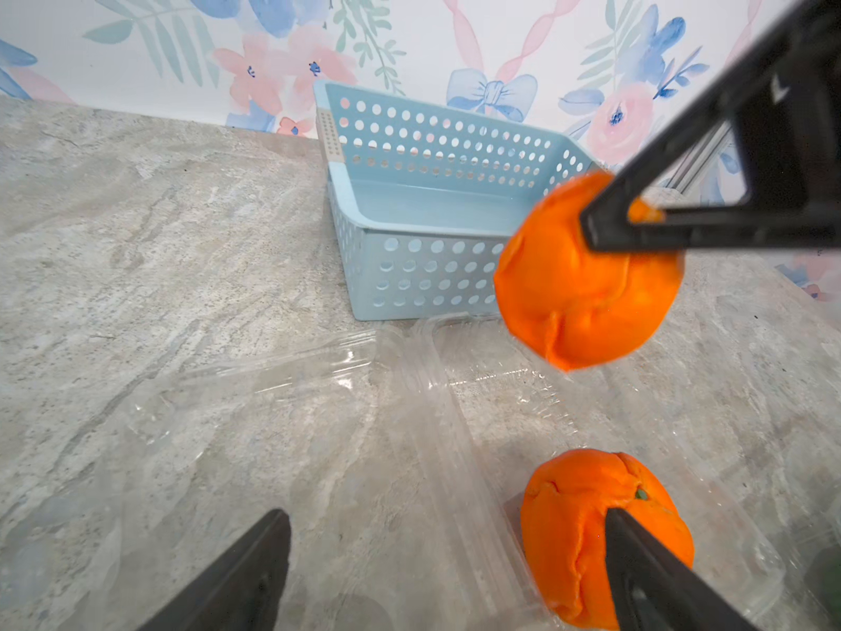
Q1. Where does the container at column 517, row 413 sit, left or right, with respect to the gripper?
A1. Right.

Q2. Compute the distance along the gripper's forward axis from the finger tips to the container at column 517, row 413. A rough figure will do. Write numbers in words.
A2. One hundred thirty-two millimetres.

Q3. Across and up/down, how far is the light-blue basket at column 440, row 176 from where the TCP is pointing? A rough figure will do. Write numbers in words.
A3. Left by eleven millimetres and up by forty-two millimetres.

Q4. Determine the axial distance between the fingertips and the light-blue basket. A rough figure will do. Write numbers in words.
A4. Three hundred seventy-six millimetres.

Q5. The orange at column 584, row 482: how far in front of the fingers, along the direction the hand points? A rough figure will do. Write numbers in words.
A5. Forty-three millimetres.

